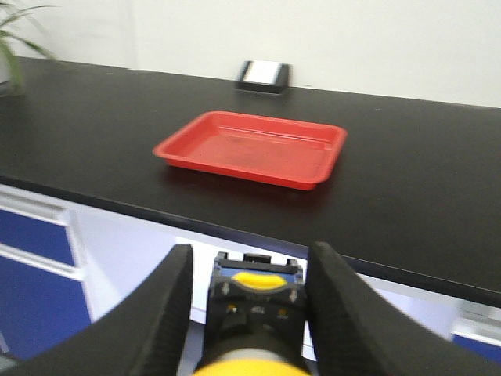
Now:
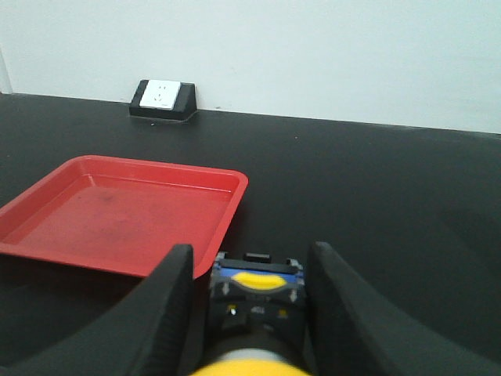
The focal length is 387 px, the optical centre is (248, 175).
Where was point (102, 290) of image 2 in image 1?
[248, 189]
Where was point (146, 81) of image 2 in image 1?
[251, 61]
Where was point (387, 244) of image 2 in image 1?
[458, 180]
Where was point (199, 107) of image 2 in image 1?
[291, 85]
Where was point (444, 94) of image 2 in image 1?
out of view
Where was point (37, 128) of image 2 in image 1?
[167, 94]
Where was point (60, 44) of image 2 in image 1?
[183, 30]
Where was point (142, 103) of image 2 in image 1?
[246, 79]
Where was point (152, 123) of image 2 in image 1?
[254, 95]
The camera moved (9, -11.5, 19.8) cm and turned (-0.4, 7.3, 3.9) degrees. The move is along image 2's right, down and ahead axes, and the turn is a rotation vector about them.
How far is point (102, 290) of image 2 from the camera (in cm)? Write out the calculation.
Same point in image 1: (248, 189)
Lens distortion: small
Without the rotation = (248, 189) rotated by (0.4, -7.3, -3.9) degrees = (199, 188)
Shift in y = 188 - 290 = -102 px
Pixels from centre = 188 - 175 = 13 px
Depth = (focal length * move down - pixels from centre * move ahead) / shift = (387 * (-11.5) - 13 * 19.8) / (-102) = (-4450.5 - 257.4) / (-102) = -4707.9 / (-102) = 46.2 cm
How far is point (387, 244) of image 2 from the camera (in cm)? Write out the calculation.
Same point in image 1: (458, 180)
Lens distortion: small
Without the rotation = (458, 180) rotated by (0.4, -7.3, -3.9) degrees = (398, 165)
Shift in y = 165 - 244 = -79 px
Pixels from centre = 165 - 175 = -10 px
Depth = (focal length * move down - pixels from centre * move ahead) / shift = (387 * (-11.5) - (-10) * 19.8) / (-79) = (-4450.5 - (-198)) / (-79) = -4252.5 / (-79) = 53.8 cm
